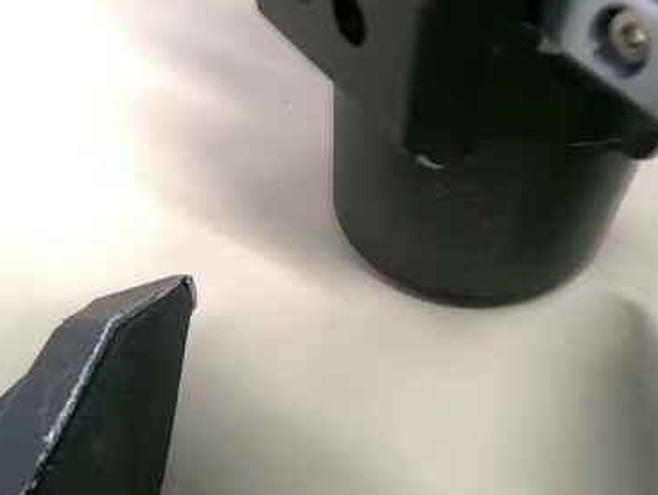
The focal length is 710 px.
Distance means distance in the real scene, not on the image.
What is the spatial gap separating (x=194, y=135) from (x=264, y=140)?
13 millimetres

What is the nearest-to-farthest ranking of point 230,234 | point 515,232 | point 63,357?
1. point 63,357
2. point 515,232
3. point 230,234

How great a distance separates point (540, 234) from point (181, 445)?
2.28 inches

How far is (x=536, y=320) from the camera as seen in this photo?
109 mm

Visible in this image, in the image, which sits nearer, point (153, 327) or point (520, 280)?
point (153, 327)

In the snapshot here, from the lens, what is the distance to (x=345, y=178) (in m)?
0.111

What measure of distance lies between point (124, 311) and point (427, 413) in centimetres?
4.5

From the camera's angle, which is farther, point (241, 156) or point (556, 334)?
point (241, 156)

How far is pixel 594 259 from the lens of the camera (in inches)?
4.61

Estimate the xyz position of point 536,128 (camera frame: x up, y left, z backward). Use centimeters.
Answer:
(1.3, -2.3, -7.6)

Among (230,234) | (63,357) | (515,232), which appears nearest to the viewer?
(63,357)

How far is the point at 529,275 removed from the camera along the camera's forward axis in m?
0.106

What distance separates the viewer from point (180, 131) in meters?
0.138

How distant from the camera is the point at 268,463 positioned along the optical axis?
96 mm

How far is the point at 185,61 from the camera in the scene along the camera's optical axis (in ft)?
0.494

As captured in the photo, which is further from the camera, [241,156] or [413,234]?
[241,156]

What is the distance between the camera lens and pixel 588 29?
0.193ft

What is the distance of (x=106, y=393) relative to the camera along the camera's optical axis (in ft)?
0.233

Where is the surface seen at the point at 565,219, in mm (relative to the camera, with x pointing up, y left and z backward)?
(4, -33, -97)

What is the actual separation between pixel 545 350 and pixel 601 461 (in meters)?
0.018

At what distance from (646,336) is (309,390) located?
53 millimetres

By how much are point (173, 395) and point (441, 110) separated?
0.052 meters

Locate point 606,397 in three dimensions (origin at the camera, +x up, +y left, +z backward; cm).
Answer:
(-2.2, -4.1, -10.1)
